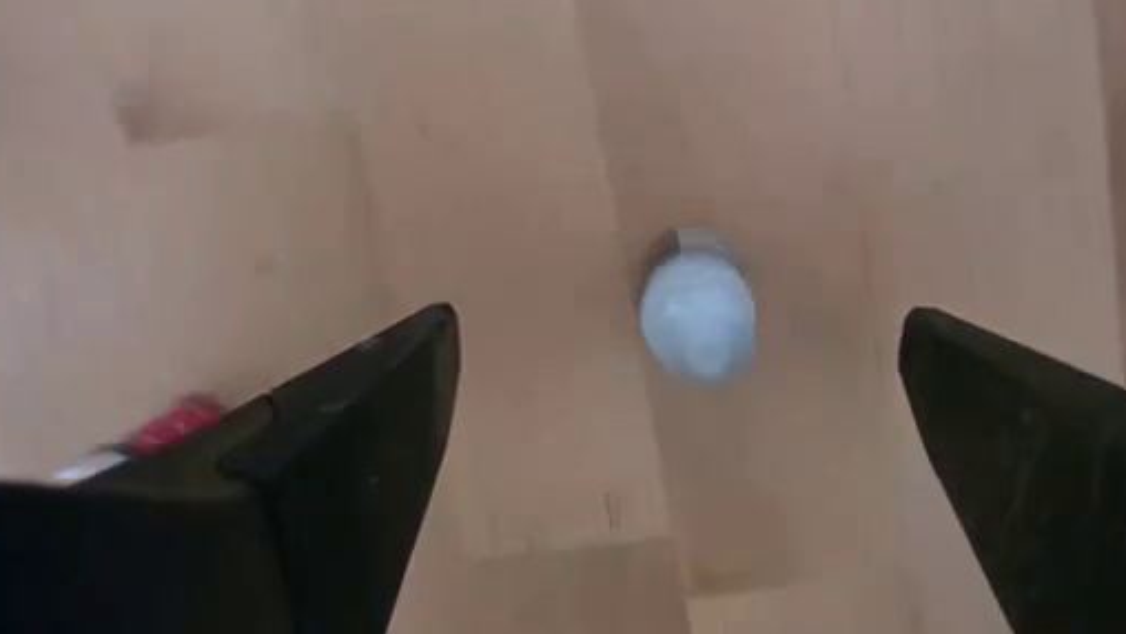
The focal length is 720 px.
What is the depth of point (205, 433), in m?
0.068
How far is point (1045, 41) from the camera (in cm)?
13.4
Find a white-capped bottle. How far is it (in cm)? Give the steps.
Position in the image: (697, 311)
Edge pixels: (639, 305), (754, 305)
Size in the image = 754 - 639 = 115 px
Real size ≈ 1.9 cm
Depth = focal length · real size / size in the image = 720 · 1.9 / 115 = 11.9 cm
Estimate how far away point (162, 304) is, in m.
0.148
